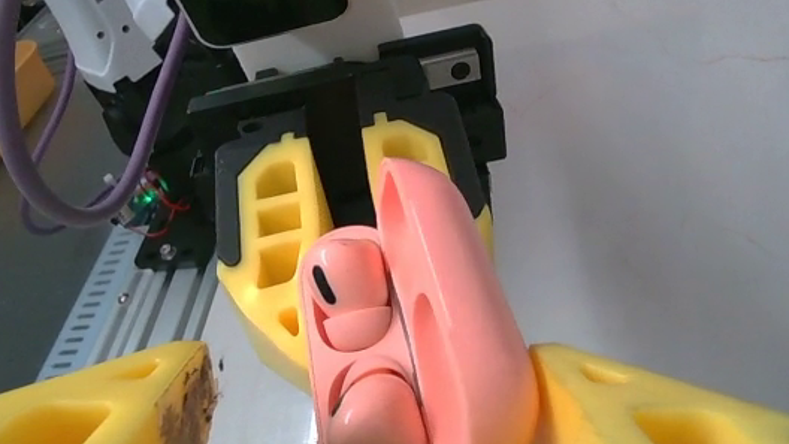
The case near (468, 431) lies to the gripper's right.
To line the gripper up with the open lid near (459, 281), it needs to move 14 mm right.
